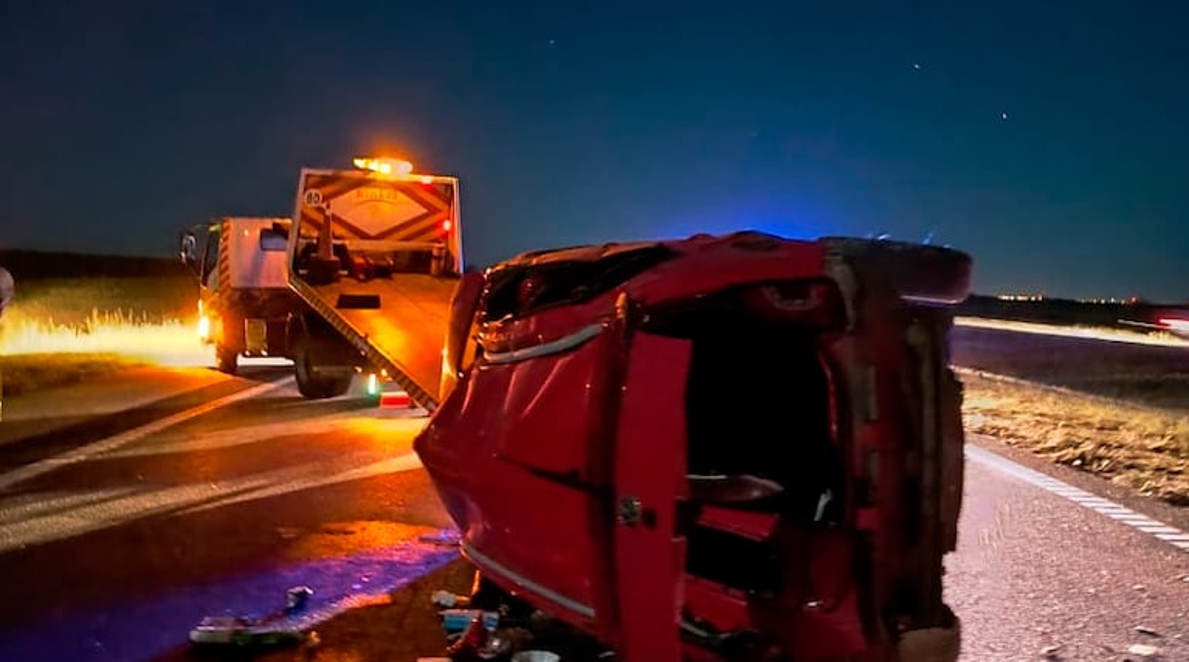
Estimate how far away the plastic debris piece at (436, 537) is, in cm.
722.9
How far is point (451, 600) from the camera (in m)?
5.707
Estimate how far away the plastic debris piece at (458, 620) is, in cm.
529.3
